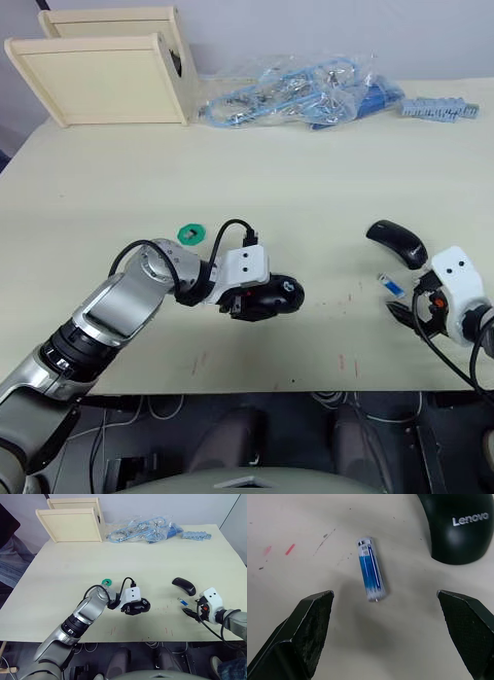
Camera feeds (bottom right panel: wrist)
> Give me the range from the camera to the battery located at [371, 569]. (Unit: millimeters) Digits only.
117
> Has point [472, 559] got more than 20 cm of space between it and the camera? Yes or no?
no
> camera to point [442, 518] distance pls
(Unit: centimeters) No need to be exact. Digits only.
11
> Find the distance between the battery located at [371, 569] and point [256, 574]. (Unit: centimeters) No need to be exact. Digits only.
10
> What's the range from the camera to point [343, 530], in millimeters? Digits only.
131
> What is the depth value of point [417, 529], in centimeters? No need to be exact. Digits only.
13
